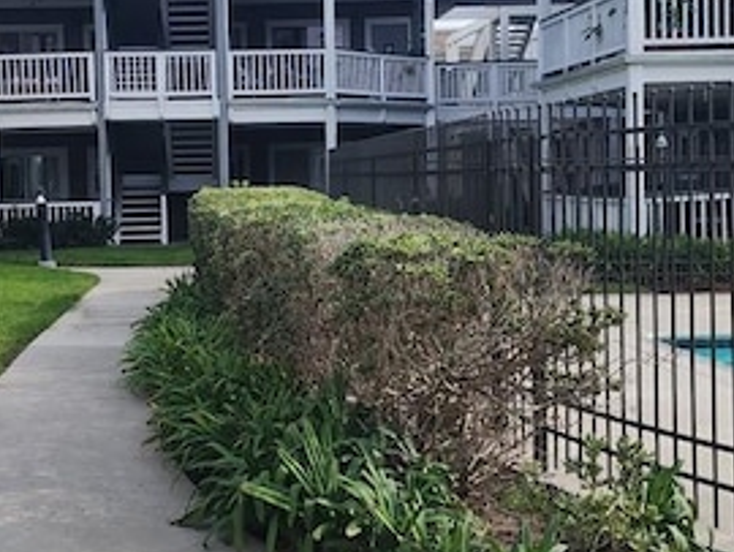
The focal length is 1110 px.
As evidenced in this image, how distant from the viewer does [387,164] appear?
41.0 feet

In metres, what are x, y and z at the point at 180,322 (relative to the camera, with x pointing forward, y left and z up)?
(9.45, 1.60, -0.39)

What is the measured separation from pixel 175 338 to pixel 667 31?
1208 centimetres

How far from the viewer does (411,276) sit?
5.16 m

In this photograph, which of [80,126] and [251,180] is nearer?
[80,126]

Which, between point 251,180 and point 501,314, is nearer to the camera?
point 501,314

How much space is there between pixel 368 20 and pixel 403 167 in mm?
18150

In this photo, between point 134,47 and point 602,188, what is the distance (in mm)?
21296

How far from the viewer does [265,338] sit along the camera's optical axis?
7.12 m

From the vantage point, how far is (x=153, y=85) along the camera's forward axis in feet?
76.6

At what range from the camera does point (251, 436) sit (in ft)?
19.0

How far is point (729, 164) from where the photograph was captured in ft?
17.9

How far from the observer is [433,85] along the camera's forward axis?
26416mm

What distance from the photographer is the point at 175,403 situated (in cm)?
709

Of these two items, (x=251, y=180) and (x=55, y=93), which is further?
(x=251, y=180)

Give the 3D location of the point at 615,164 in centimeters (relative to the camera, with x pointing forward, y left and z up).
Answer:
(602, -128, 59)

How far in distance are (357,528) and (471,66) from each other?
22.9m

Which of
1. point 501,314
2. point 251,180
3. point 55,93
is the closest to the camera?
point 501,314

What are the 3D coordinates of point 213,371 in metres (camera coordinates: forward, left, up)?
(7.34, 1.02, -0.63)

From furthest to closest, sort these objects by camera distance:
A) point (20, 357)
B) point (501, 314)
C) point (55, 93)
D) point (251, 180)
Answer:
point (251, 180) → point (55, 93) → point (20, 357) → point (501, 314)

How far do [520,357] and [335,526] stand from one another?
1.19 m

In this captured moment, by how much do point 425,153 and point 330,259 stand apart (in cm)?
435

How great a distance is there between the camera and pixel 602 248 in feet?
22.5
